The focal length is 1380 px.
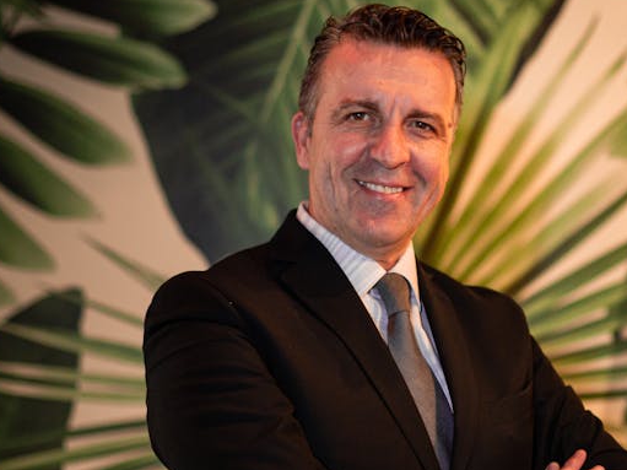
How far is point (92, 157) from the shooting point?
9.82 feet

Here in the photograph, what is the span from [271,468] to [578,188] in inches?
50.7

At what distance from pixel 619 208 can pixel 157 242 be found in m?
0.97

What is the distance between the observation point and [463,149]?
289cm

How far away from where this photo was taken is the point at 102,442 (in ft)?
9.66

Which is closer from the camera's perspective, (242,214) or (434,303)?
(434,303)

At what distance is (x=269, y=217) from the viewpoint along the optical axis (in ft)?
9.66

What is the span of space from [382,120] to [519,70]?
2.97 ft

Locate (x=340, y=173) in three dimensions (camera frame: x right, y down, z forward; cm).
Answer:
(4, -9, 206)

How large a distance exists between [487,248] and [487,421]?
0.89 m

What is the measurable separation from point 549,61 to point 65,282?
3.66 feet

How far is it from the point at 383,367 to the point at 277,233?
27 centimetres

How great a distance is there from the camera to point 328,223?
6.90 feet

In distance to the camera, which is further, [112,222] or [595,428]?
[112,222]

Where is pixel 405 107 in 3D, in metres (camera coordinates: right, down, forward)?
(0.14, -0.19, 2.06)

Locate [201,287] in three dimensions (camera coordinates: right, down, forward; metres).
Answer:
(-0.16, 0.07, 1.98)

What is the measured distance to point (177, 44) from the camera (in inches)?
118

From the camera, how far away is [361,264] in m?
2.08

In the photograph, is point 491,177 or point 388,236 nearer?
point 388,236

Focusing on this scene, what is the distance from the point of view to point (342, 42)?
2.11m

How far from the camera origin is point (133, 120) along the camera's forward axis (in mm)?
2987
